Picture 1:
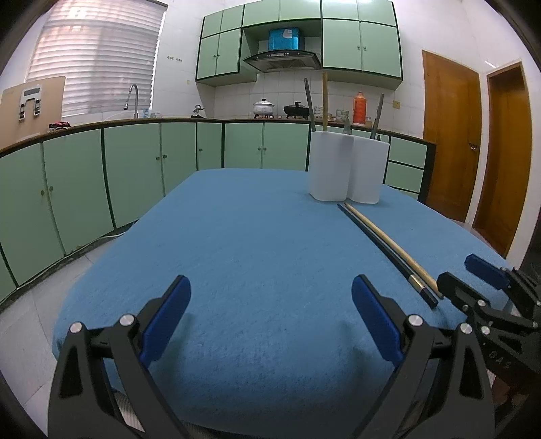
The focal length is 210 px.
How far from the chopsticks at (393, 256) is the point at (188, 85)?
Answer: 109.4 inches
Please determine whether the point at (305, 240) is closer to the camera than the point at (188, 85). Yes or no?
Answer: yes
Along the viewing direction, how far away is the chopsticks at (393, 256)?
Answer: 7.5 inches
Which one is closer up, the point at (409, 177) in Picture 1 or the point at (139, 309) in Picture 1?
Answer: the point at (139, 309) in Picture 1
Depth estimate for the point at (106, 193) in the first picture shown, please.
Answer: 40.8 inches
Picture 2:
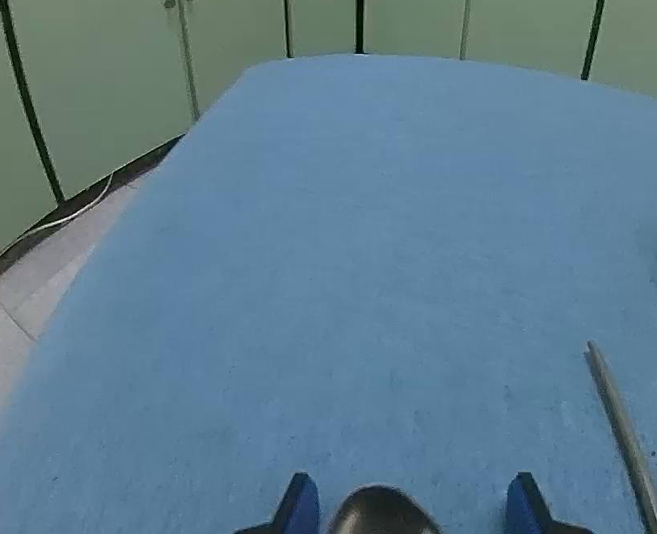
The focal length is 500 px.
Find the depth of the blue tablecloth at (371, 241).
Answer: 8.4 inches
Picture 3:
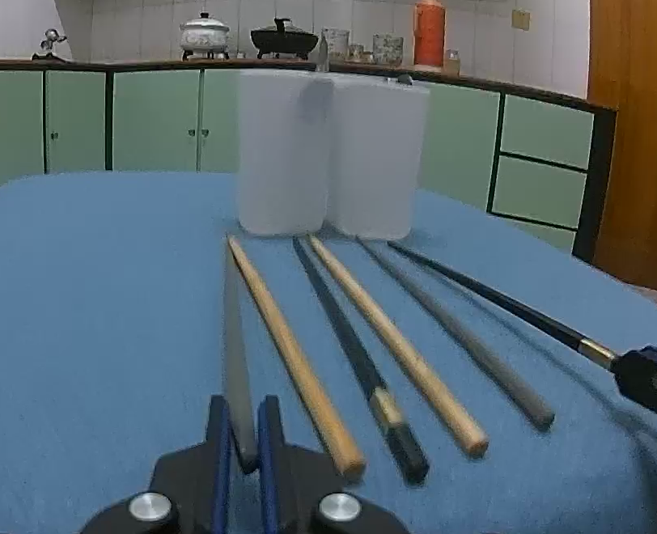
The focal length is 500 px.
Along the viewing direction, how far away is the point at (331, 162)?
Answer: 15.5 inches
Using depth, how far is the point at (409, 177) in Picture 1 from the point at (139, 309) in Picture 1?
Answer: 80.9 inches
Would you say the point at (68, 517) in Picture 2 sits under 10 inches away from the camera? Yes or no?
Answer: yes
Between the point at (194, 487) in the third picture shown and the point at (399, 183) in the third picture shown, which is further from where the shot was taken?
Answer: the point at (399, 183) in the third picture shown
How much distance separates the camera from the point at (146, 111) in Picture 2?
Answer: 53.0 inches
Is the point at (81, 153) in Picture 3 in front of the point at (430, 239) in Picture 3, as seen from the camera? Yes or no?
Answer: no
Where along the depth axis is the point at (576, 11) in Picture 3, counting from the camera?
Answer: 80.1 inches
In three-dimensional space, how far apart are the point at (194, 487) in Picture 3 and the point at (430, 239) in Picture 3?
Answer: 14.4 inches
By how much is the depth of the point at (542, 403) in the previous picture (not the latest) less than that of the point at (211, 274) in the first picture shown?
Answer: 0.9 inches
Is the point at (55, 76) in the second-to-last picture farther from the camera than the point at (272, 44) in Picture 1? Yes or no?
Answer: no
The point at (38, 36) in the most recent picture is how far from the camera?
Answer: 83.3 inches
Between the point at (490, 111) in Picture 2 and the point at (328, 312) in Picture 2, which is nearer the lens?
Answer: the point at (328, 312) in Picture 2
